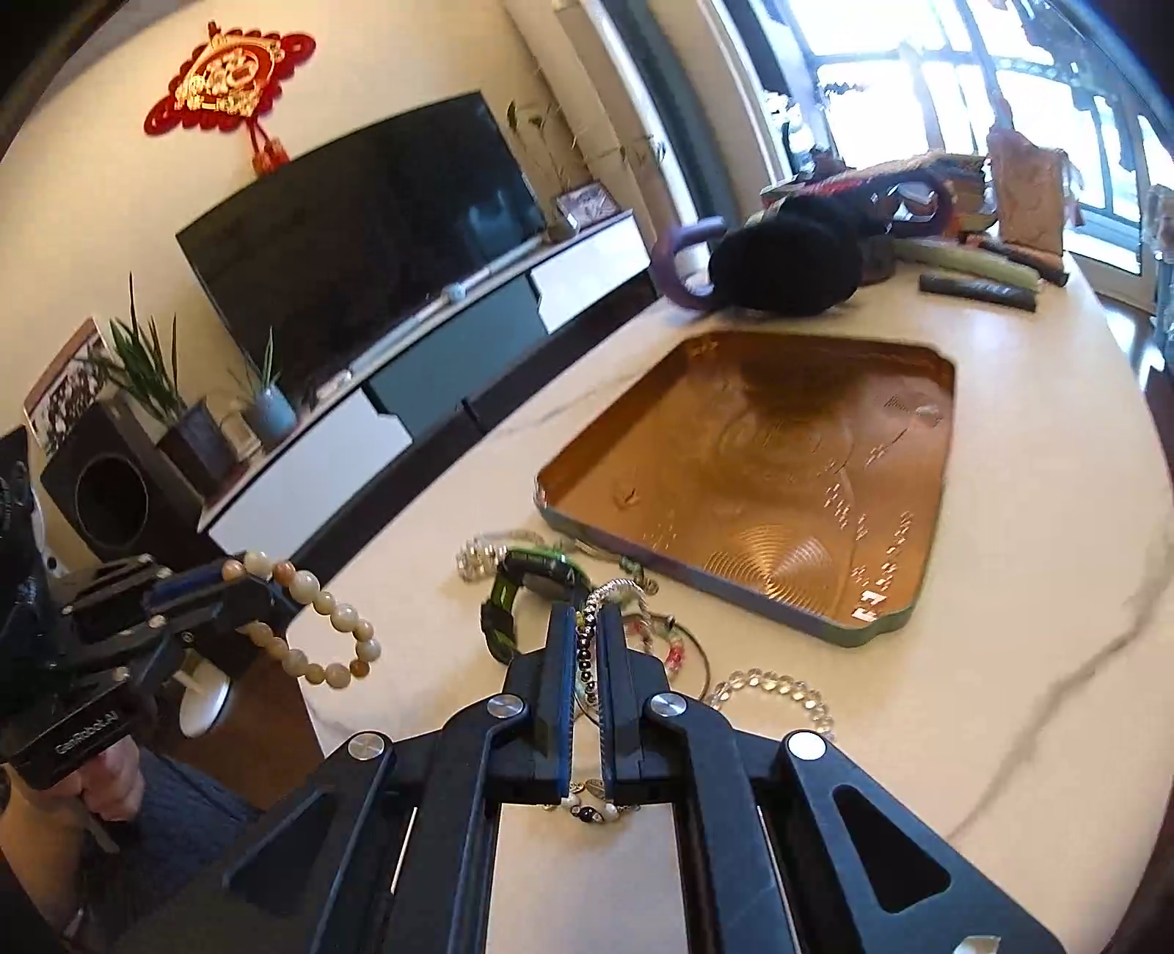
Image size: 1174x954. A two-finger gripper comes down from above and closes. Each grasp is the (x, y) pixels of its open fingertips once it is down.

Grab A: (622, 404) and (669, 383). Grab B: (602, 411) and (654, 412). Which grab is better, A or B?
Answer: B

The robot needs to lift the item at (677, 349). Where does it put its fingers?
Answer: [[919, 462], [972, 473]]

